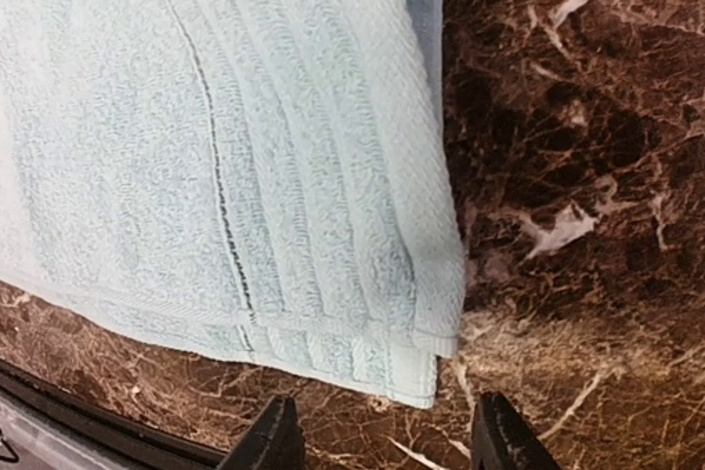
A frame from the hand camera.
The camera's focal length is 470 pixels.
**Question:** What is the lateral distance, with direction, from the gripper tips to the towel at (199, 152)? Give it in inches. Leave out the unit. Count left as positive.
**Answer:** +2.2

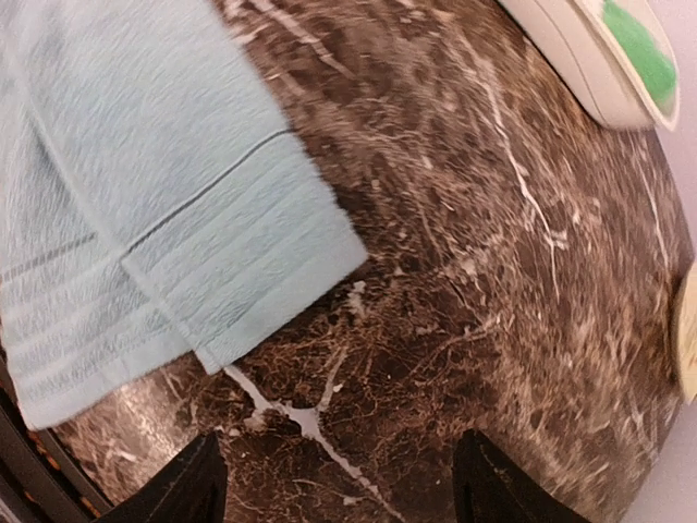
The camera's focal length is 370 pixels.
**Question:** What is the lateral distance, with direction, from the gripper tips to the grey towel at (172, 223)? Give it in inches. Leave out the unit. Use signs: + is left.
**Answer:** +3.1

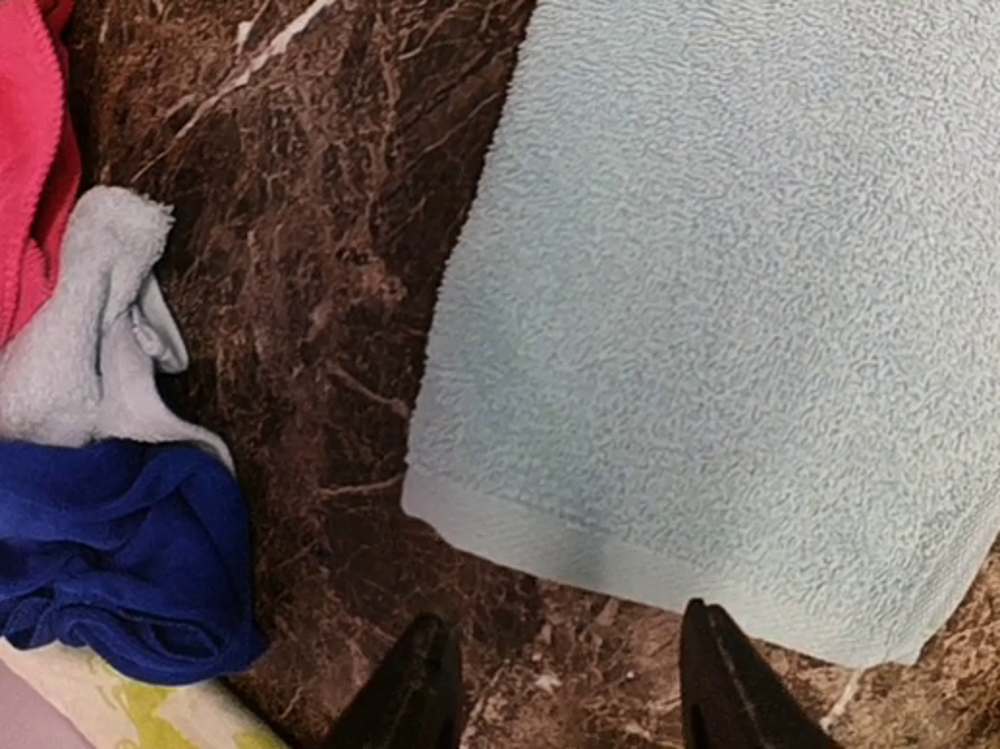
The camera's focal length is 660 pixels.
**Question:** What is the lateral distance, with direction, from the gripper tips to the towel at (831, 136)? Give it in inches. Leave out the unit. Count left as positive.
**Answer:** -2.3

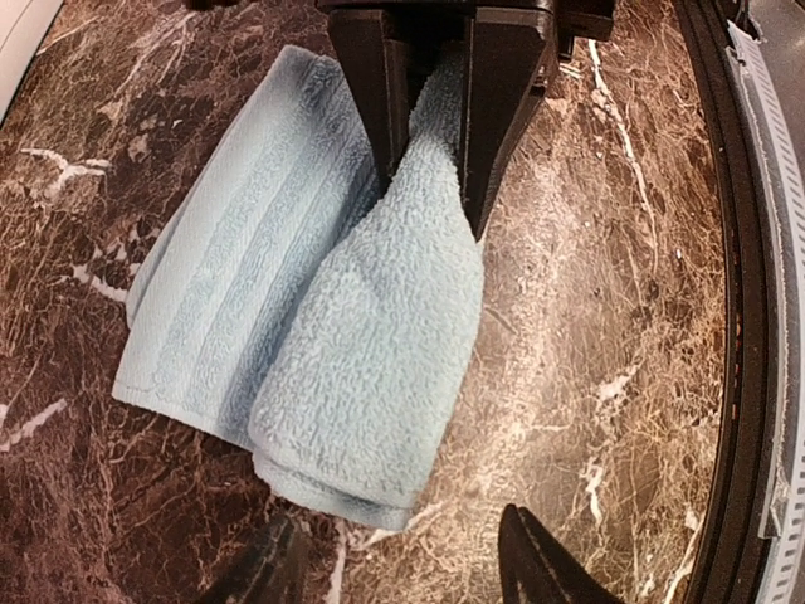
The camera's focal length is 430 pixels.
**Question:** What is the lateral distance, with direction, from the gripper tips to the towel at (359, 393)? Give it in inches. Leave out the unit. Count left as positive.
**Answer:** +0.4

